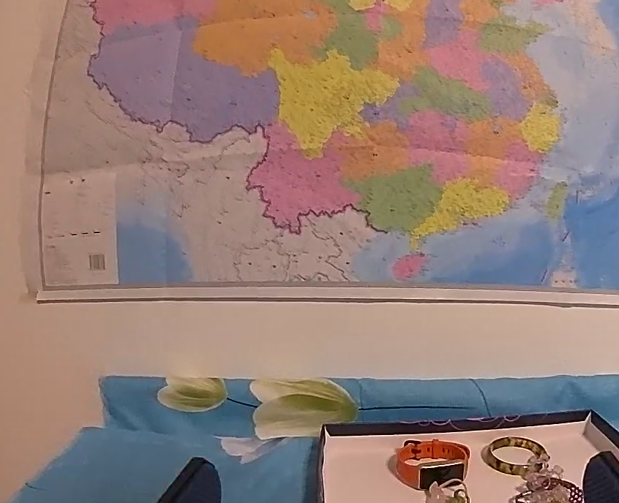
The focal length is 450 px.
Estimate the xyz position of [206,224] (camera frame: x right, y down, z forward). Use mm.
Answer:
(-119, -34, 512)

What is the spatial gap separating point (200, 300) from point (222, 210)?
0.350ft

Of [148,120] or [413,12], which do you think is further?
[148,120]

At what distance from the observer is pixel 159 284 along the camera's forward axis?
52.4 cm

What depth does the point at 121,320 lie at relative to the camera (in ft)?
1.750

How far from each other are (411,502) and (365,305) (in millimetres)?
230

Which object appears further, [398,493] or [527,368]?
[527,368]

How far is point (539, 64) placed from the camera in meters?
0.452

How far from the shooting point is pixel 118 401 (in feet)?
1.679

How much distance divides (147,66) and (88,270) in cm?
26.2

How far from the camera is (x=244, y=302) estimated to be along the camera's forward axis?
1.681ft

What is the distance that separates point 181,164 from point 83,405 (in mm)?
348

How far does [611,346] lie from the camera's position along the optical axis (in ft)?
1.521

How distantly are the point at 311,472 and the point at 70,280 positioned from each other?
0.398 metres

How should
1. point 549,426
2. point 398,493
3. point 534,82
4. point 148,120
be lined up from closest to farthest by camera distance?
point 398,493
point 549,426
point 534,82
point 148,120

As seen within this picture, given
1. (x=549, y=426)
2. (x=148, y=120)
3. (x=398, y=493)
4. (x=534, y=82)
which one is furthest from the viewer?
(x=148, y=120)

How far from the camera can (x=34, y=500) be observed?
303mm

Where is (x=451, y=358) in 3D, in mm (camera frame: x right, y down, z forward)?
(163, 122, 488)

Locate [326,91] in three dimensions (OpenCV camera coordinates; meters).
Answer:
(0.013, -0.180, 0.485)

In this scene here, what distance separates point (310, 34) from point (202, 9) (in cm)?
14.7

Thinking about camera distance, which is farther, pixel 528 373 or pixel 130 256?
pixel 130 256

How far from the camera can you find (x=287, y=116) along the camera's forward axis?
49.4 centimetres

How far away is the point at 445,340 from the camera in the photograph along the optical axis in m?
0.489
